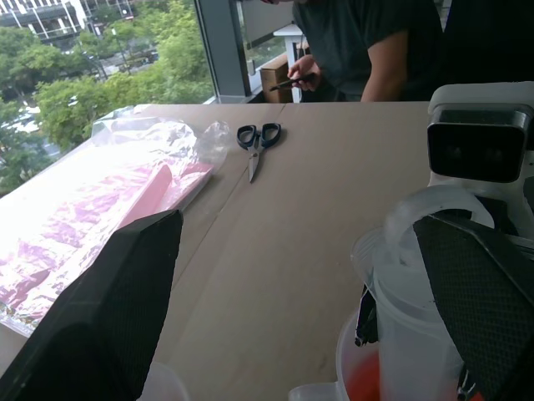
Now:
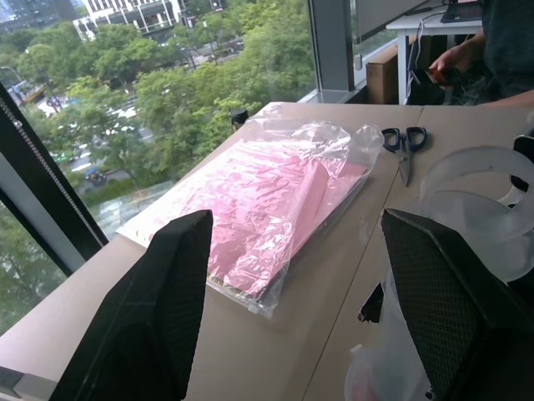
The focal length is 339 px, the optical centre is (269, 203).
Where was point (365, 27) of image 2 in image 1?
[256, 33]
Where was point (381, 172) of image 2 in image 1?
[230, 170]
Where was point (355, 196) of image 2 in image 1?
[197, 196]
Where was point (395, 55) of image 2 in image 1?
[286, 61]
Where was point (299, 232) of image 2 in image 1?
hidden
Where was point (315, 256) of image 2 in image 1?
hidden
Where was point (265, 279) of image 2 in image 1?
hidden
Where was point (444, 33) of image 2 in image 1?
hidden
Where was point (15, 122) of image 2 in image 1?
out of view
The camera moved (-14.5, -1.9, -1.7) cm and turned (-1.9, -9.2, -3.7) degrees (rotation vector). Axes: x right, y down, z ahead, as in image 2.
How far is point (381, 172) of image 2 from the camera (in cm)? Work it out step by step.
Same point in image 1: (230, 170)
Lens distortion: small
With the camera's turn undone = (230, 170) rotated by (1.9, 9.2, 3.7) degrees = (287, 158)
Disparity in x = 287 - 381 = -94 px
Pixels from centre = 287 - 269 = 18 px
Depth = (focal length * move right - pixels from centre * move ahead) / disparity = (339 * (-14.5) - 18 * (-1.7)) / (-94) = (-4915.5 - (-30.6)) / (-94) = -4884.9 / (-94) = 52.0 cm
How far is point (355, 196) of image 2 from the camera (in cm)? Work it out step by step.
Same point in image 1: (197, 196)
Lens distortion: small
With the camera's turn undone = (197, 196) rotated by (1.9, 9.2, 3.7) degrees = (253, 182)
Disparity in x = 253 - 355 = -102 px
Pixels from centre = 253 - 269 = -16 px
Depth = (focal length * move right - pixels from centre * move ahead) / disparity = (339 * (-14.5) - (-16) * (-1.7)) / (-102) = (-4915.5 - 27.2) / (-102) = -4942.7 / (-102) = 48.5 cm
